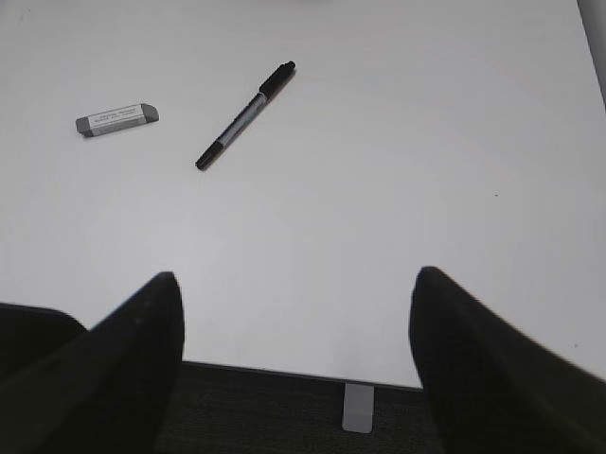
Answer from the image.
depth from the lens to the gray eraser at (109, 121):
387 millimetres
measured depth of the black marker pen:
423 millimetres
